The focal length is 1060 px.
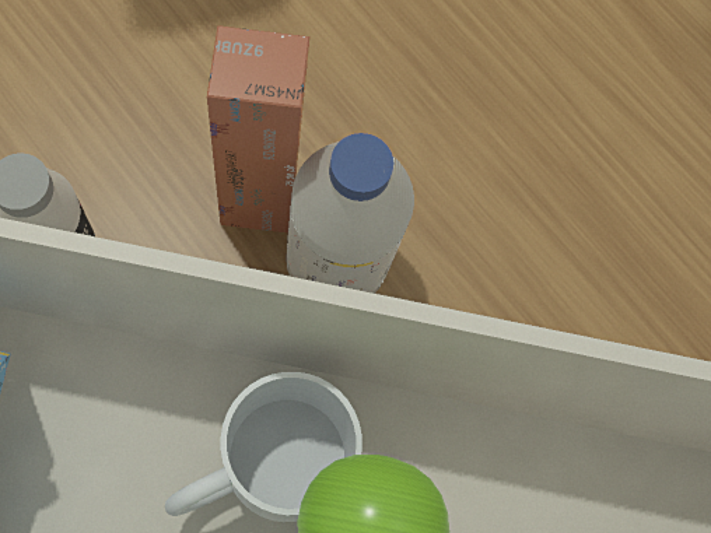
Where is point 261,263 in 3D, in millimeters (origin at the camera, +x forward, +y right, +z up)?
(655, -58, 2)

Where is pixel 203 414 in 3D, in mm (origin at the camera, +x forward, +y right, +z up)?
(623, -89, -87)

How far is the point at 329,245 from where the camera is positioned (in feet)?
1.770

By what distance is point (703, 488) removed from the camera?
638mm

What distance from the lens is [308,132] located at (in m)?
0.681

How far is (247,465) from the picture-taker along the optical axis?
61.4 cm

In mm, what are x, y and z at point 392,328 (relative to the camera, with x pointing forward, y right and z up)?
(498, 17, -29)

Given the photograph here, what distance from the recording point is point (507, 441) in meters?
0.635

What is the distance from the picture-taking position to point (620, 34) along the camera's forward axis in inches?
28.35

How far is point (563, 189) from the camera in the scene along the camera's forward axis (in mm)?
686

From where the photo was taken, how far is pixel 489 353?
510 millimetres

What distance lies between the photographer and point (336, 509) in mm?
481
